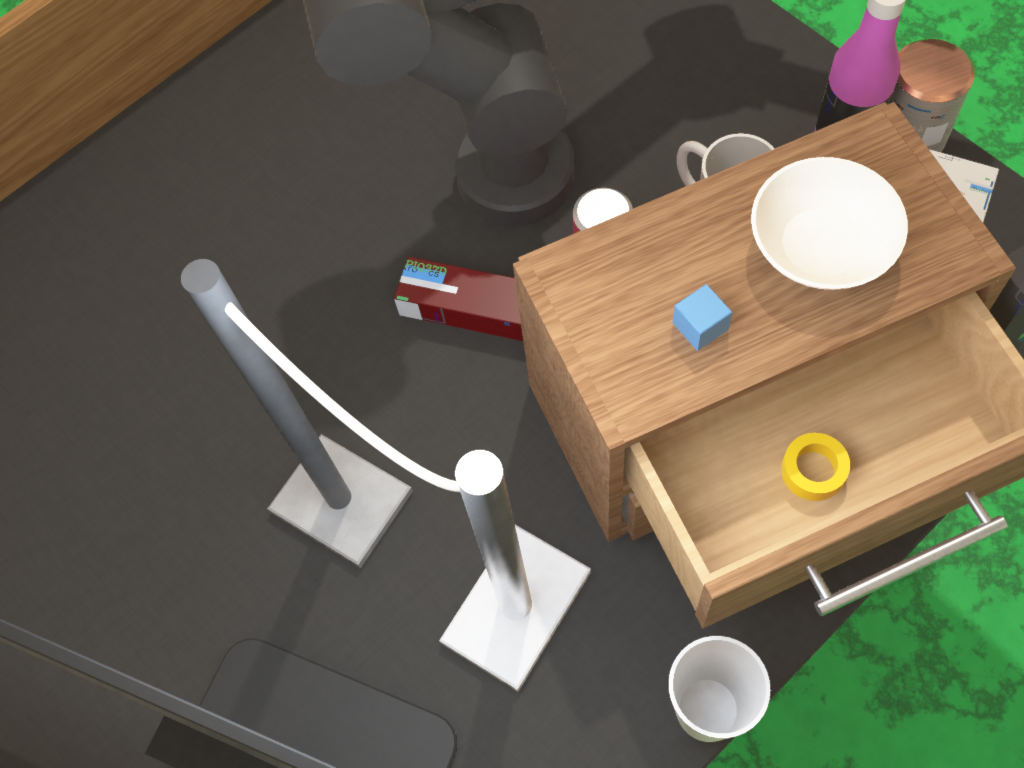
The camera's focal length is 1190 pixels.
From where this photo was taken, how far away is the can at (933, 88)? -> That's 110.4 centimetres.
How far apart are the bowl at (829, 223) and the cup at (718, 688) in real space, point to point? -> 39.4 centimetres or so.
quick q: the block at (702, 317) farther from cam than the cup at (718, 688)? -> no
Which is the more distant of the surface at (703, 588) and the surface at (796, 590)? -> Farther: the surface at (796, 590)
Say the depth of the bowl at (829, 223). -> I'd estimate 91.2 centimetres.
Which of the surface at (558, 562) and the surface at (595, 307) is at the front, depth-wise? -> The surface at (595, 307) is closest.
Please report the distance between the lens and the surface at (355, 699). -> Estimated at 101.1 centimetres.
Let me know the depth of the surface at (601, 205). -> The surface at (601, 205) sits about 104.9 centimetres away.
